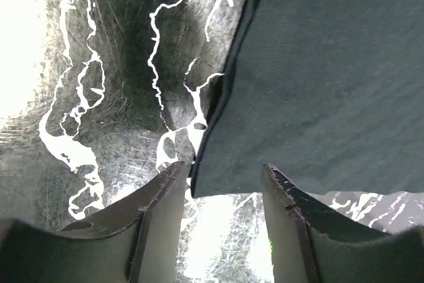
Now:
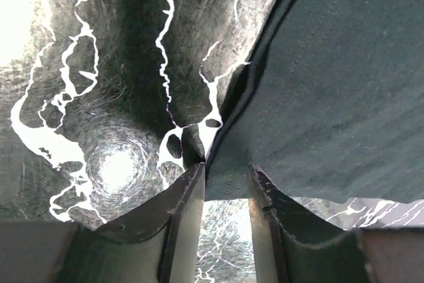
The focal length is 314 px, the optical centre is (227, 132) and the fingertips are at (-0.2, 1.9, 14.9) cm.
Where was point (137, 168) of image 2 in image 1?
[139, 169]
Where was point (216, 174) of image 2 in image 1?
[205, 171]
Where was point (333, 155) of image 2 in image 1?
[307, 149]
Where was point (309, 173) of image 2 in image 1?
[288, 167]
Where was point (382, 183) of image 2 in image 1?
[360, 176]
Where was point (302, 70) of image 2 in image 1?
[266, 76]
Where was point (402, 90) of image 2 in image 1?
[357, 88]
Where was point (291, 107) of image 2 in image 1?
[262, 107]
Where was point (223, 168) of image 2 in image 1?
[211, 165]
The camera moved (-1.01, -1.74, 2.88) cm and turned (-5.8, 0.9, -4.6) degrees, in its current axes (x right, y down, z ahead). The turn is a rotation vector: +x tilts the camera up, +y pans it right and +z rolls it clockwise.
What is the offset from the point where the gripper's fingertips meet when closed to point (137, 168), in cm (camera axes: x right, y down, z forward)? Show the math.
Match in image 1: (139, 169)
Lens distortion: small
Corrected for the turn = (139, 169) rotated by (5.8, -0.9, 4.6) degrees = (133, 130)
Shift in y = 130 − 168 = -38 px
Pixels from centre = 130 − 132 = -2 px
Depth = (focal length × move down − pixels from centre × move ahead) / shift = (314 × (-1.74) − (-2) × 2.88) / (-38) = (-546.36 − (-5.76)) / (-38) = -540.6 / (-38) = 14.2 cm
Right of the camera = (x − centre x) × depth / focal length = (137 − 227) × 14.2 / 314 = -4.1 cm
Down from the camera = (y − centre y) × depth / focal length = (168 − 132) × 14.2 / 314 = 1.6 cm
Offset = (right, down, depth) − fingertips = (-4.1, 1.6, 14.2) − (-0.2, 1.9, 14.9) = (-3.9, -0.3, -0.7) cm
Would the fingertips close on that exact spot? maybe
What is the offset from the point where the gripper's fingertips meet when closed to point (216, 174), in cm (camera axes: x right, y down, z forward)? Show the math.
Match in image 1: (205, 171)
Lens distortion: small
Corrected for the turn = (205, 171) rotated by (5.8, -0.9, 4.6) degrees = (198, 137)
Shift in y = 137 − 174 = -37 px
Pixels from centre = 137 − 132 = 5 px
Depth = (focal length × move down − pixels from centre × move ahead) / shift = (314 × (-1.74) − 5 × 2.88) / (-37) = (-546.36 − 14.4) / (-37) = -560.76 / (-37) = 15.2 cm
Right of the camera = (x − centre x) × depth / focal length = (216 − 227) × 15.2 / 314 = -0.5 cm
Down from the camera = (y − centre y) × depth / focal length = (174 − 132) × 15.2 / 314 = 2.0 cm
Offset = (right, down, depth) − fingertips = (-0.5, 2.0, 15.2) − (-0.2, 1.9, 14.9) = (-0.3, 0.1, 0.3) cm
Would the fingertips close on that exact spot? yes
